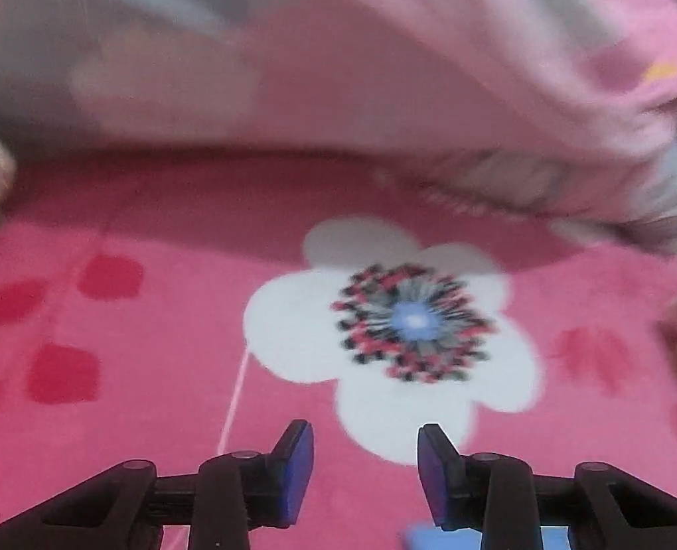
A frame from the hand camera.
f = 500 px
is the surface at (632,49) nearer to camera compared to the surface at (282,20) no
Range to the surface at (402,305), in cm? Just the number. 40
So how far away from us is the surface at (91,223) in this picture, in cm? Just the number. 35
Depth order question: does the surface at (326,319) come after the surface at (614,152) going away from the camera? no
